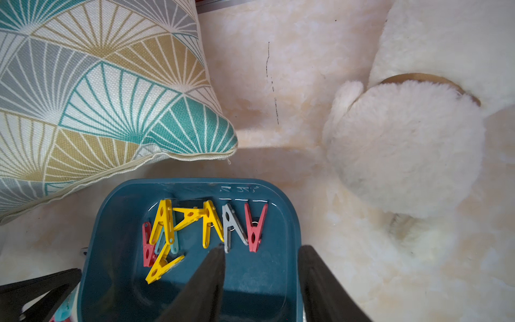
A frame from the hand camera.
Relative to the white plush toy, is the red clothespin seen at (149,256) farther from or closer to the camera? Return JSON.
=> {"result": "farther"}
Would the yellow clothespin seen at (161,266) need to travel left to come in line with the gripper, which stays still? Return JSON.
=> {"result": false}
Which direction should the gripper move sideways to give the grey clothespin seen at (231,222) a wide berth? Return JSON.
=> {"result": "right"}
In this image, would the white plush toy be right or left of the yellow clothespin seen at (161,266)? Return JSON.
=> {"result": "right"}
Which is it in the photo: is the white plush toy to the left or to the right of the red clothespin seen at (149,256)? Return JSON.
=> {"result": "right"}
